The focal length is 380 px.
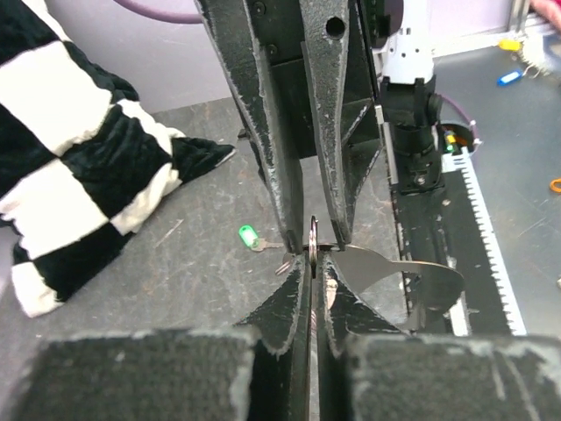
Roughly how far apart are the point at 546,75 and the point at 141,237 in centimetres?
78.6

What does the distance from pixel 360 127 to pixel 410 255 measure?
38.1 centimetres

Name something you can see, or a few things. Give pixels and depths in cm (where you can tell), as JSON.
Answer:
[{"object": "small ring", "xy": [313, 239]}, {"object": "green key", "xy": [249, 238], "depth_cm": 62.3}]

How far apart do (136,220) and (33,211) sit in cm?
14.5

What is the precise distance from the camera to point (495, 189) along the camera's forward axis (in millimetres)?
534

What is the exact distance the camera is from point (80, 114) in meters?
0.636

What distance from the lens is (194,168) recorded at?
0.746 meters

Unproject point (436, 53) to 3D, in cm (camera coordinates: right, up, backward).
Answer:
(32.9, 33.1, -76.4)

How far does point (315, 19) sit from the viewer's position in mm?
143

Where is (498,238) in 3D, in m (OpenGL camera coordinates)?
(0.298, -0.038, -0.489)

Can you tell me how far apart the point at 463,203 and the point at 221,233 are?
15.32 inches

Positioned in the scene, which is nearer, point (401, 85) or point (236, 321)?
point (401, 85)

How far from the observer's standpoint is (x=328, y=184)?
5.26 inches

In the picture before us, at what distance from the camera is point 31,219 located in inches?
24.27

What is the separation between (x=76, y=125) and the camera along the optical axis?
0.630 metres

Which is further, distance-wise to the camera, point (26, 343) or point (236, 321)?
point (26, 343)

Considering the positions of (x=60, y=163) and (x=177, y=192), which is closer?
(x=60, y=163)

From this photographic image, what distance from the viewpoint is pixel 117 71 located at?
0.914m
